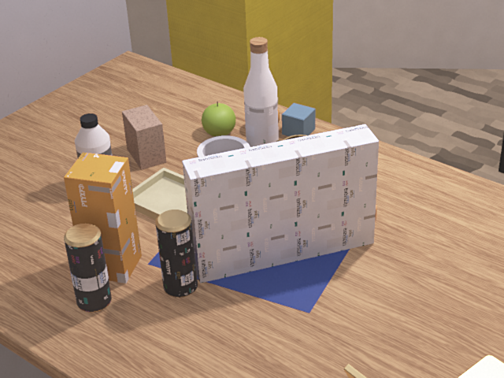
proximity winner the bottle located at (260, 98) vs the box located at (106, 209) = the box
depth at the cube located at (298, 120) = 173 cm
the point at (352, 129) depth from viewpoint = 140 cm
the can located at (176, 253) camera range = 135 cm
